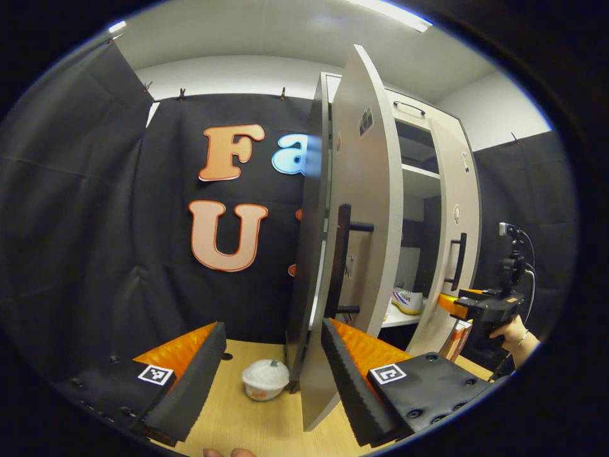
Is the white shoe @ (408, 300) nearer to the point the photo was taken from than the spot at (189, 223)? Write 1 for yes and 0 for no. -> 1
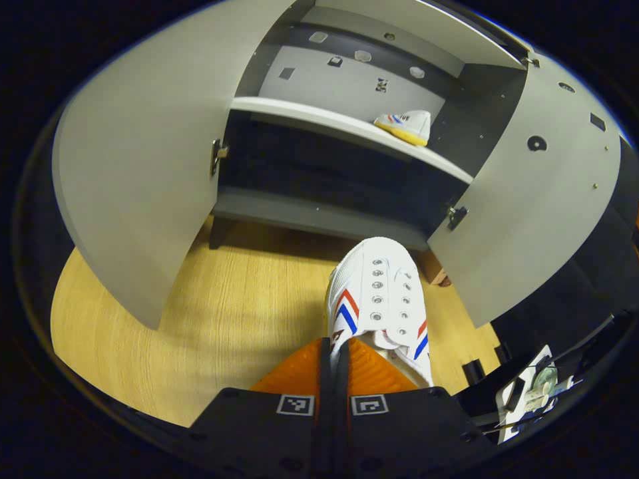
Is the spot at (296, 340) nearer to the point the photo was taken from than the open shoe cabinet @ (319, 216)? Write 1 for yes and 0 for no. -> 1
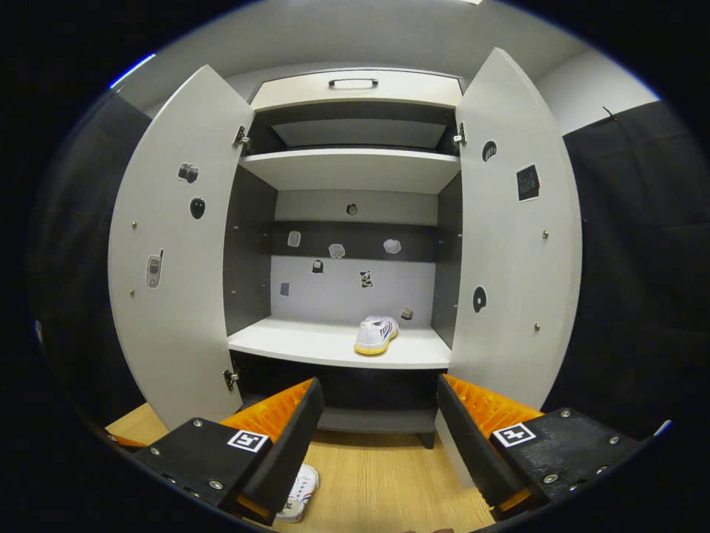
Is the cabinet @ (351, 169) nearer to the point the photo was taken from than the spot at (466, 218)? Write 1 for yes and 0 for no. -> 0
